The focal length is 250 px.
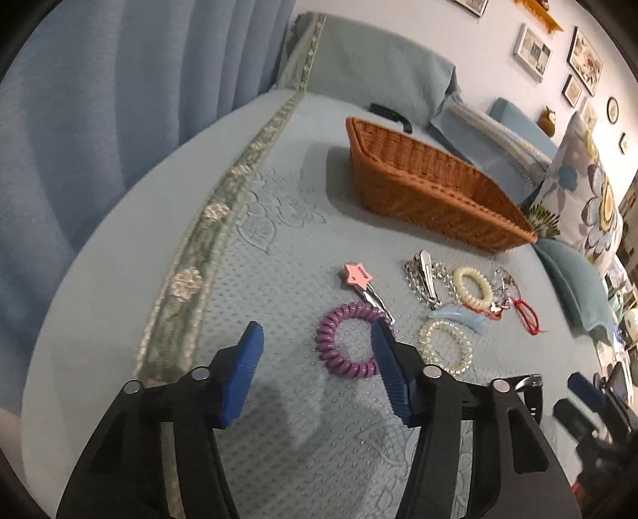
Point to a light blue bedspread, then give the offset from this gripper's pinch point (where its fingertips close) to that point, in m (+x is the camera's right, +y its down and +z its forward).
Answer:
(279, 256), offset (-0.030, -0.041, 0.062)

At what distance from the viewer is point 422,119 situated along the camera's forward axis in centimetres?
95.5

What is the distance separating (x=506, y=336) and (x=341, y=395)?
0.191 metres

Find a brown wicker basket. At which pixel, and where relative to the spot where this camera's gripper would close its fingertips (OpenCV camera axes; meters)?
(423, 188), offset (0.095, -0.104, 0.071)

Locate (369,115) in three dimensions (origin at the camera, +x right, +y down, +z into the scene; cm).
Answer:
(18.8, -55.1, 77.5)

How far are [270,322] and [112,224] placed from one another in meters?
0.201

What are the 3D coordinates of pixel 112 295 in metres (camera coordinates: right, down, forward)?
(-0.156, 0.023, 0.136)

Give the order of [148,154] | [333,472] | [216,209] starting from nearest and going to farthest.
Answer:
[333,472] < [216,209] < [148,154]

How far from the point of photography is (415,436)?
11.9 cm

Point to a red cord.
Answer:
[528,315]

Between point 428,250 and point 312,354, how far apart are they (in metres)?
0.174

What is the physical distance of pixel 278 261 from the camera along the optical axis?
0.188m

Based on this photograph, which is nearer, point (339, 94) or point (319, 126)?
point (319, 126)

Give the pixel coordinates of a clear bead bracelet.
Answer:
(447,347)

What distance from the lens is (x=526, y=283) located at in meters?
0.273

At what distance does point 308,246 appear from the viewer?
0.676 ft

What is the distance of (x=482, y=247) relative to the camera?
282 mm

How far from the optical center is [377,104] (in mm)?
895

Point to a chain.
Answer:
(414,282)

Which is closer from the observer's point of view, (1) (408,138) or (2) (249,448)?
(2) (249,448)

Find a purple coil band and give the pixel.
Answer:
[343, 339]

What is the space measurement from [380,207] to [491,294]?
0.509 ft

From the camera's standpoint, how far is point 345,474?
0.321 ft
